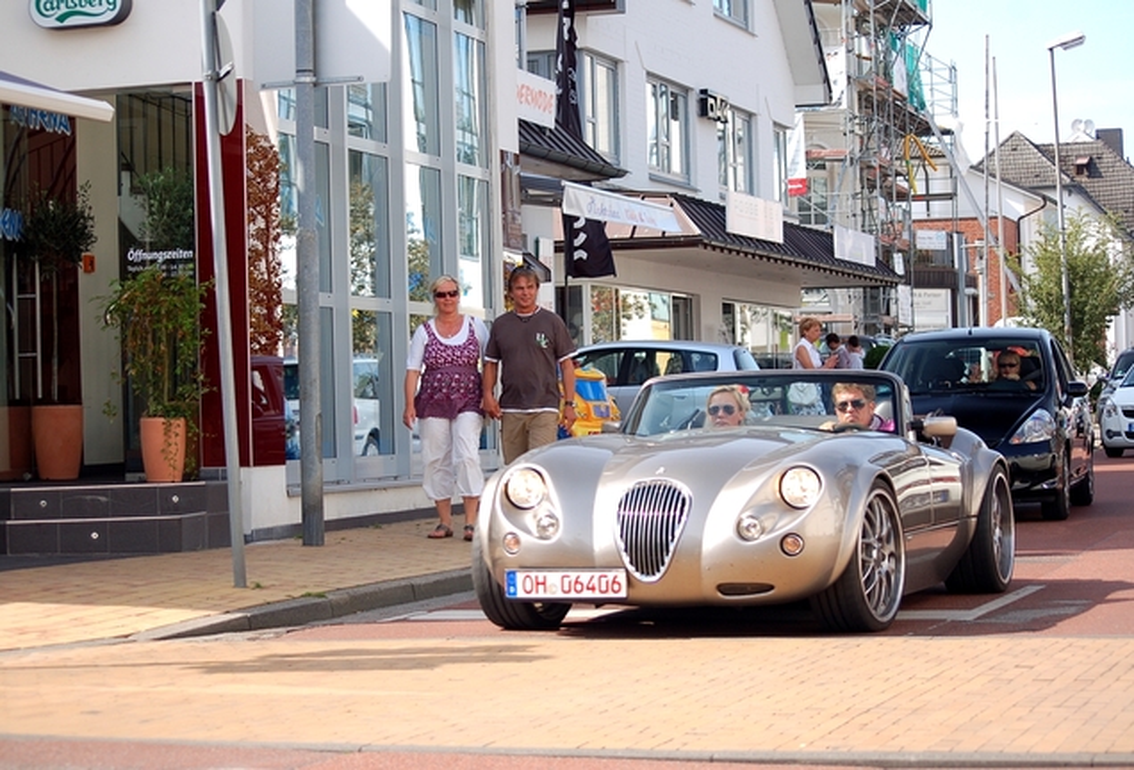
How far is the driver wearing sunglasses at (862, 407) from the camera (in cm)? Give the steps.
Endpoints: (837, 419), (892, 419)
True size ≈ 29.5 cm
Size in pixels = 892 - 837 = 55 px
Focal length ≈ 1810 px
Depth = focal length · true size / size in pixels = 1810 · 29.5 / 55 = 970.8 cm
